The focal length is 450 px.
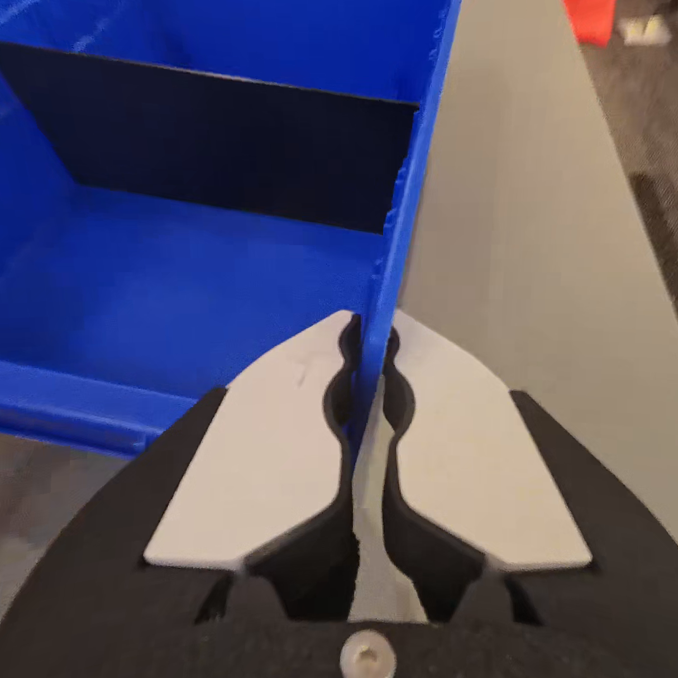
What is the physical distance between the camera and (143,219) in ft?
0.85

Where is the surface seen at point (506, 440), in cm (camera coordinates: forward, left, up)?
(8.0, -3.1, -1.9)

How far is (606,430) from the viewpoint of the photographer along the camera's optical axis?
0.23m

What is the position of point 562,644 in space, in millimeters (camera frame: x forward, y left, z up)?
(48, -26, -35)

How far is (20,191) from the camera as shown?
24.2cm

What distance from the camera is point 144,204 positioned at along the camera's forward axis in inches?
10.41

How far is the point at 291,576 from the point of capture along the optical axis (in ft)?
0.23

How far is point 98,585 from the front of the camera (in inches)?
2.43

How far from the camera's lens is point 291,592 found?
0.233 ft

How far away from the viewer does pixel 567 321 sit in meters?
0.27

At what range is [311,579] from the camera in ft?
0.24
